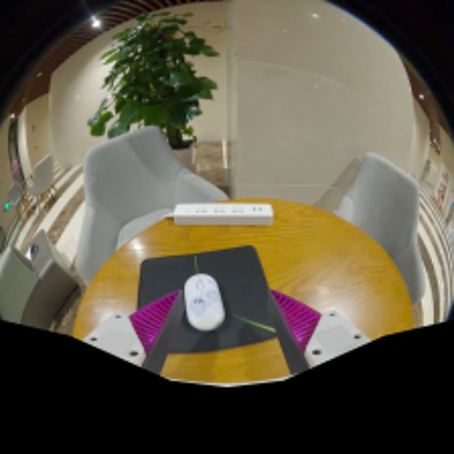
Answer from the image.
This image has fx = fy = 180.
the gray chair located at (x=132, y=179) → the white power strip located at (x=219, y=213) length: 26.9 inches
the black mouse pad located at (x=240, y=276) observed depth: 12.7 inches
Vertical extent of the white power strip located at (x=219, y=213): 1.2 inches
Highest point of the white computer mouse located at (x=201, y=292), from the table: 1.2 inches
